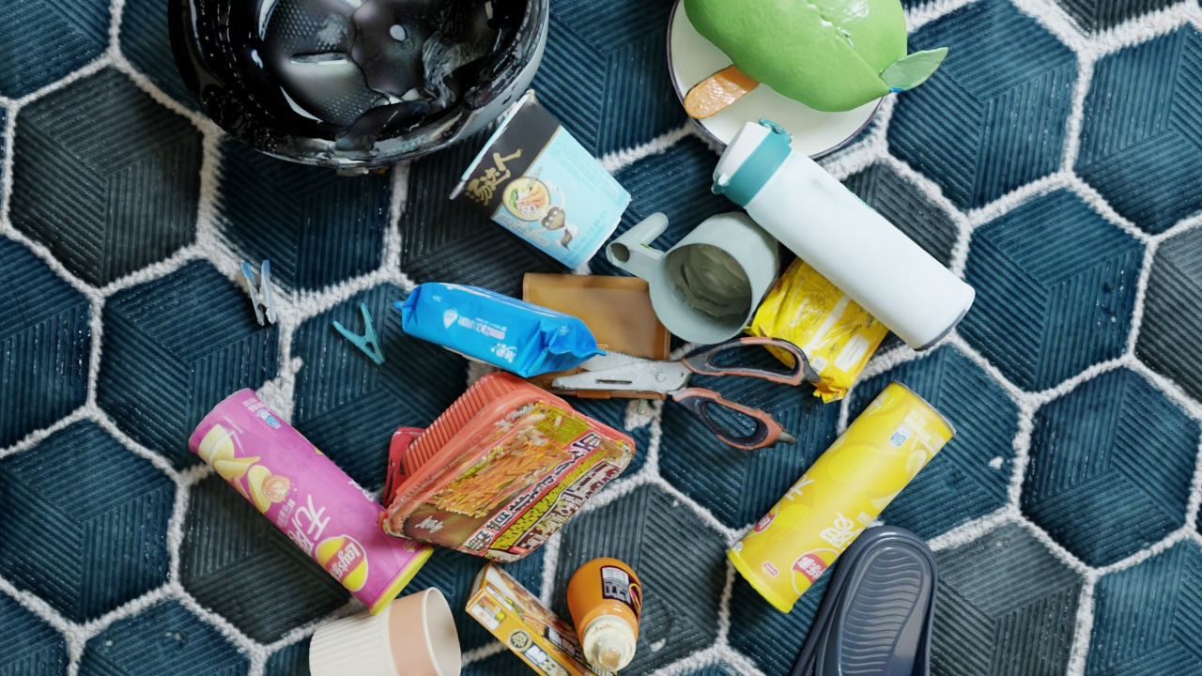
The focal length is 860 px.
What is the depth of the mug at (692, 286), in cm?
70.2
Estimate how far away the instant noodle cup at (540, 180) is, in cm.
70.4
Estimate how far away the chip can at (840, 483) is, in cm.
74.6
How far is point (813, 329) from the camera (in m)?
0.723
